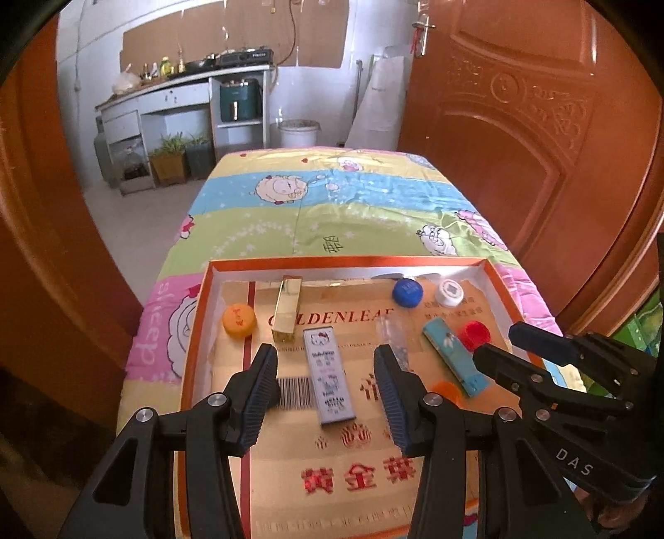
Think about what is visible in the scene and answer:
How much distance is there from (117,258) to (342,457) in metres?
1.390

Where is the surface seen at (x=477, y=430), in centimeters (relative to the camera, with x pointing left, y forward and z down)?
(-4.9, 6.3, 4.8)

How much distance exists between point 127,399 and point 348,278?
0.243m

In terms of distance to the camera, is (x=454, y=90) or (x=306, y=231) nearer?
(x=306, y=231)

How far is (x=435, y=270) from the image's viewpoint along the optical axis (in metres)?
0.260

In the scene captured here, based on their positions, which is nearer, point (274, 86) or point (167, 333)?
point (167, 333)

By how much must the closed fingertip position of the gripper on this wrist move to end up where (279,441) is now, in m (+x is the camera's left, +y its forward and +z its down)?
(0.034, 0.021, 0.075)

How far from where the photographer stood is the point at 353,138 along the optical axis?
4.511 ft

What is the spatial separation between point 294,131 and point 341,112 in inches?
21.60

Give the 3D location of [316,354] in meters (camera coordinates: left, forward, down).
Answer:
(0.009, 0.189, 0.053)

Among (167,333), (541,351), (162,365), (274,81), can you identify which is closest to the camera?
(541,351)

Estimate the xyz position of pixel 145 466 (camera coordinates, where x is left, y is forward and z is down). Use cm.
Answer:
(4.9, 4.2, 4.9)

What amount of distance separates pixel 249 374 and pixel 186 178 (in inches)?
71.87

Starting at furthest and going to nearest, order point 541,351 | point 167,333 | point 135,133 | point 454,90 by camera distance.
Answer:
point 135,133 → point 454,90 → point 167,333 → point 541,351

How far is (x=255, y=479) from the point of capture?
127 mm

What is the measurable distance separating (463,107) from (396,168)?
39.9 centimetres

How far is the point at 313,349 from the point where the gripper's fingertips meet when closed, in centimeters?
6.5

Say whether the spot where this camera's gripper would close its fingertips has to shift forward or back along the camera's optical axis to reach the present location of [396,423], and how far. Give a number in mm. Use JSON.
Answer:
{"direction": "back", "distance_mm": 52}

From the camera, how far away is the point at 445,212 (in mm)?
376

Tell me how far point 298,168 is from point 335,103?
1.663 m

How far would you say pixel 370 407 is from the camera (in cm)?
17.4

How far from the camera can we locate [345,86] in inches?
60.33

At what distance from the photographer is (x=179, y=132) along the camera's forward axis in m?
1.375

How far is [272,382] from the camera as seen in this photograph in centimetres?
10.6

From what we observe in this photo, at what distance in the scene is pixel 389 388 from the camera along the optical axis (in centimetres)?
9.3

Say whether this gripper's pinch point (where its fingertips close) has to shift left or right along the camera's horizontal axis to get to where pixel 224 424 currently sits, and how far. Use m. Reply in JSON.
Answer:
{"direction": "left", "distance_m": 0.033}
